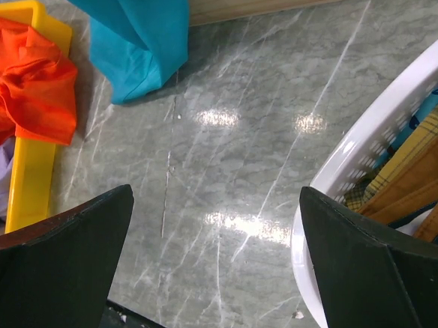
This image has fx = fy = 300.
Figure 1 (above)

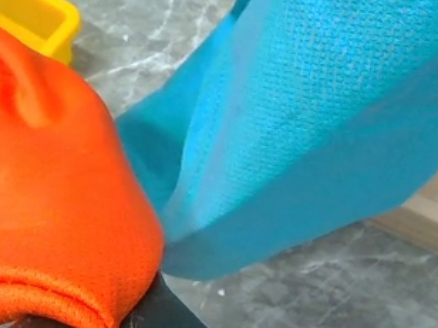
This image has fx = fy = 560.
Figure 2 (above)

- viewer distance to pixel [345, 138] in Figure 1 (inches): 7.0
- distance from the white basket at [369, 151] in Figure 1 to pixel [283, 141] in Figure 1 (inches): 4.1
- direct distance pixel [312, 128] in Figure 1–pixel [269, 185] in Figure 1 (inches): 2.8
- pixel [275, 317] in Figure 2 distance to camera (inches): 17.4
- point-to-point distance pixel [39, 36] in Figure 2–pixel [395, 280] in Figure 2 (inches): 15.1
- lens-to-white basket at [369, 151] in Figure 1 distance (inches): 7.5
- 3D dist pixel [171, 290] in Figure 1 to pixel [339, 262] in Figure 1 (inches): 11.8
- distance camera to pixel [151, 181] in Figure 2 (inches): 18.2
